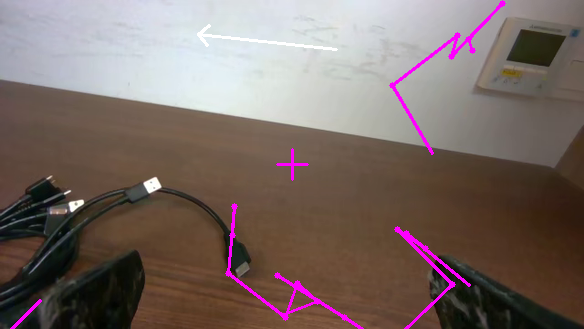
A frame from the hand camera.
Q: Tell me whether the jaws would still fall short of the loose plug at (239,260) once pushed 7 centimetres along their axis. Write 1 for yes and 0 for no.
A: 1
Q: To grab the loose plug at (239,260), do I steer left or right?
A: left
